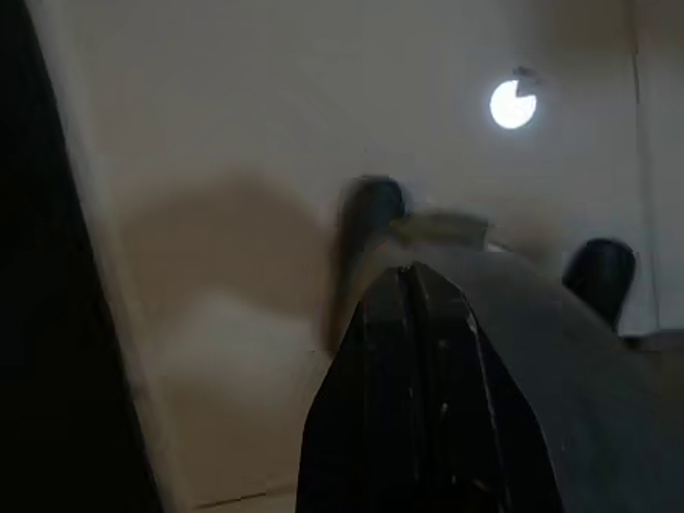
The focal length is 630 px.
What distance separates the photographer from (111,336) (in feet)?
2.166

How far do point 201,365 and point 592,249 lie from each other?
1.422 feet

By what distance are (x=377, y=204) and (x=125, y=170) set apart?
0.835ft

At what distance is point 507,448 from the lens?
70 millimetres

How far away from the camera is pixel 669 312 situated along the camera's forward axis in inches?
26.45

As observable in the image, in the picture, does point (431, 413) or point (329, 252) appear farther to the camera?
point (329, 252)

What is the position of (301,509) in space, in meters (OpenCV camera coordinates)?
(-0.004, 0.027, 0.069)

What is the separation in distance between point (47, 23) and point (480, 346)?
2.116 feet

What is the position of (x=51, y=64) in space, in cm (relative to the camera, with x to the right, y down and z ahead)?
(-28.2, -18.8, 60.8)

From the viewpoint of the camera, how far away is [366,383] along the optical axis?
0.258ft

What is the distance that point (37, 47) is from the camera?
1.983 ft

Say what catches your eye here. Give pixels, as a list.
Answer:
- tiled floor [335, 42]

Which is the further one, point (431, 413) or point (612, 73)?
point (612, 73)

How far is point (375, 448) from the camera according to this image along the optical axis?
7.1 cm

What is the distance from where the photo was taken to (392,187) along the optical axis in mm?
632

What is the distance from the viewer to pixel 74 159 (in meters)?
0.625

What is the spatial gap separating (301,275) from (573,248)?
29.2cm
